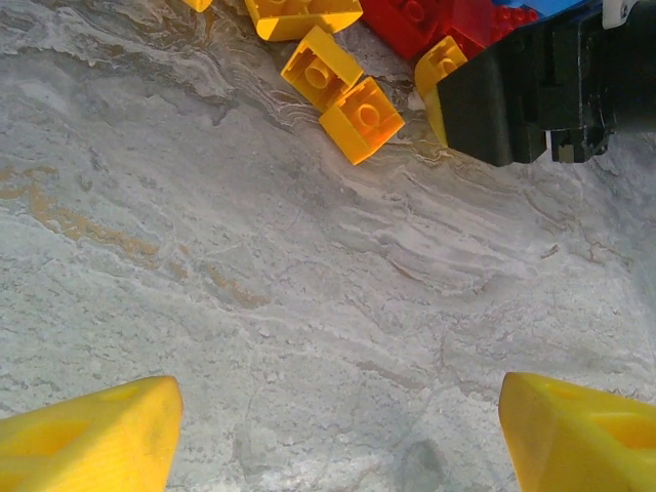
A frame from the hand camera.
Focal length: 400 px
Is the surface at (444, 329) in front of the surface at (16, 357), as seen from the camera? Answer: No.
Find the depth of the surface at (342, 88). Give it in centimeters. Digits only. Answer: 20.3
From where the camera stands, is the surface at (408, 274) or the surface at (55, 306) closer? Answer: surface at (55, 306)
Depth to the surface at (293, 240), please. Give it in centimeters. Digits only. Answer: 20.3
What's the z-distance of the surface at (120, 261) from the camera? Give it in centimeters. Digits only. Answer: 16.5
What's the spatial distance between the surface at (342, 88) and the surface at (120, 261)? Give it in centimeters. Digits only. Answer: 13.2
